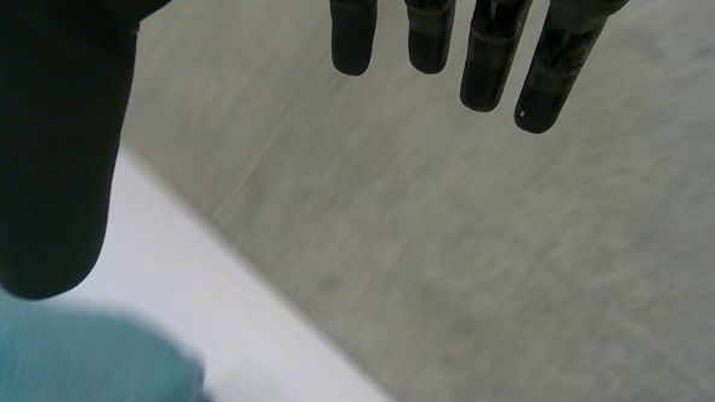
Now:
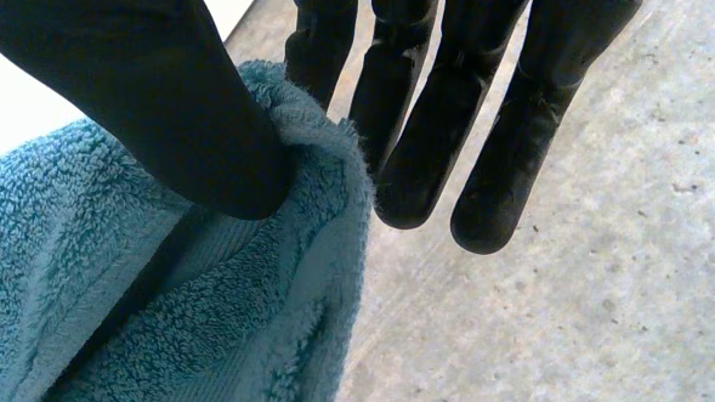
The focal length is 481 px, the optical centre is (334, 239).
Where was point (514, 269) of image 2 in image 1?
[394, 70]
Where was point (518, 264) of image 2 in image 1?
[398, 65]
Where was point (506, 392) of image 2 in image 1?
[385, 189]
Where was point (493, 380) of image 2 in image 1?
[374, 179]
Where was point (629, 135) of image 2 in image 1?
out of view
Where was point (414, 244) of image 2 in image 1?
[300, 51]
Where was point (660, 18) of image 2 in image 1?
out of view
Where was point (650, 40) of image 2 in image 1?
out of view
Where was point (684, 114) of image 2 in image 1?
out of view
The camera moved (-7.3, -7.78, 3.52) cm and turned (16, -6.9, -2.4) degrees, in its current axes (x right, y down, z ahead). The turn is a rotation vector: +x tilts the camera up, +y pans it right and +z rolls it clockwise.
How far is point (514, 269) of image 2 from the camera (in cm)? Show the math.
In image 1: (394, 70)
Lens distortion: small
With the camera's turn undone = (394, 70) rotated by (-16, 6.9, 2.4) degrees = (453, 212)
Disparity in x = 453 - 514 = -61 px
Pixels from centre = 453 - 334 = 119 px
Depth = (focal length · move right - pixels from centre · move ahead) / disparity = (481 · (-7.3) - 119 · 3.52) / (-61) = (-3511.3 - 418.88) / (-61) = -3930.18 / (-61) = 64.4 cm
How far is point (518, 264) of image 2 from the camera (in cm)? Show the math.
In image 1: (398, 65)
Lens distortion: small
With the camera's turn undone = (398, 65) rotated by (-16, 6.9, 2.4) degrees = (457, 208)
Disparity in x = 457 - 518 = -61 px
Pixels from centre = 457 - 334 = 123 px
Depth = (focal length · move right - pixels from centre · move ahead) / disparity = (481 · (-7.3) - 123 · 3.52) / (-61) = (-3511.3 - 432.96) / (-61) = -3944.26 / (-61) = 64.7 cm
